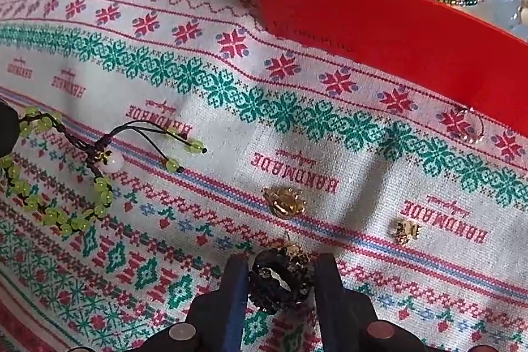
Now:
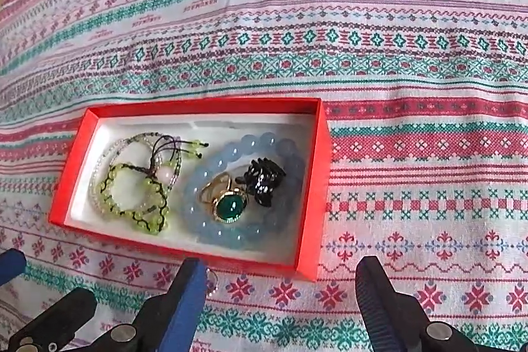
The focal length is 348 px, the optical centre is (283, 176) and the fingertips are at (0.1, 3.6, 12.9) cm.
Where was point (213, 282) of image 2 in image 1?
[479, 128]
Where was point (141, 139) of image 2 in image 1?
out of view
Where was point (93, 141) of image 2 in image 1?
out of view
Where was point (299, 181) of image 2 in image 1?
out of view
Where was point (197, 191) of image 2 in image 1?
[519, 0]
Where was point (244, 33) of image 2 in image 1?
out of view
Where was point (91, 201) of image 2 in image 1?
out of view
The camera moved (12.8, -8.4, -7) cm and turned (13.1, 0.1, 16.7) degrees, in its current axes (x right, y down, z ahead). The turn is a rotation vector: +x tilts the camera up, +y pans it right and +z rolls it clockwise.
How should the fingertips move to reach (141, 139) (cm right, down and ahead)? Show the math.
In image 1: out of view, so can't triangulate
Estimated depth ≈ 22.6 cm
Right of the camera ≈ -9.8 cm
Down from the camera ≈ -2.6 cm
From the fingertips = (right, down, depth) − fingertips = (-9.8, -2.6, 22.6) − (0.1, 3.6, 12.9) = (-9.9, -6.2, 9.7) cm
Between the fingers? no
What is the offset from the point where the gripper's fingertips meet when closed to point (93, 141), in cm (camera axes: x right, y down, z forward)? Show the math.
In image 1: out of view, so can't triangulate
Estimated depth ≈ 23.6 cm
Right of the camera ≈ -14.5 cm
Down from the camera ≈ -2.7 cm
From the fingertips = (right, down, depth) − fingertips = (-14.5, -2.7, 23.6) − (0.1, 3.6, 12.9) = (-14.6, -6.3, 10.7) cm
Between the fingers? no
